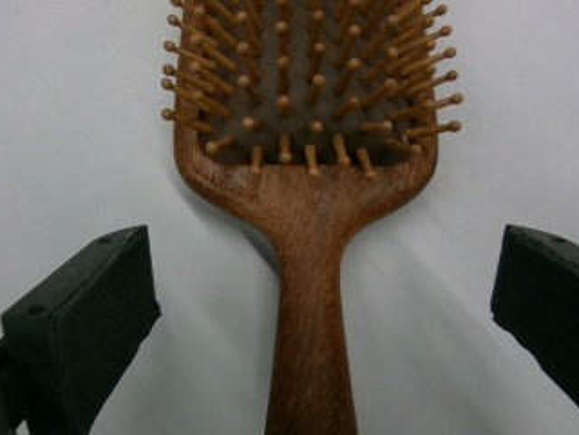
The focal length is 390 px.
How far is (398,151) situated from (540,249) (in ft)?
0.164

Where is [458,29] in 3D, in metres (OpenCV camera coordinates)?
(0.066, -0.073, 0.153)

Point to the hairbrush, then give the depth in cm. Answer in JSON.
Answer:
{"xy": [310, 182], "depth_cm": 11.5}

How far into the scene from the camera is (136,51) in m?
0.143

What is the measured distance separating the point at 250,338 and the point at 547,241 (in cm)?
8.1

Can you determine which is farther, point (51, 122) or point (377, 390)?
point (51, 122)

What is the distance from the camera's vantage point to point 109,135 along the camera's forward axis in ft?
0.441

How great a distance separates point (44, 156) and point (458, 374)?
5.88 inches

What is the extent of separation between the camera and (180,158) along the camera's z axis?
0.119m

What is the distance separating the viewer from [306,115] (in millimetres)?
115

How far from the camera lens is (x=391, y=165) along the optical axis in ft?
0.389

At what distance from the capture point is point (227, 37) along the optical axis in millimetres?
100

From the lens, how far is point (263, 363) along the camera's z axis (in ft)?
0.384

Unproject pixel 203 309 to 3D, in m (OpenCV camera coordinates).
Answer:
(-0.026, 0.028, 0.120)

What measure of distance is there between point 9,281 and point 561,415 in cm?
17.0

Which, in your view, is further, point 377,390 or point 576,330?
point 377,390

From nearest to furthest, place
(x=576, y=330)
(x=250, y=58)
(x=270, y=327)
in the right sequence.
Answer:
(x=576, y=330) < (x=250, y=58) < (x=270, y=327)

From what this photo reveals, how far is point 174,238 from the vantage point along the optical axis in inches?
4.98
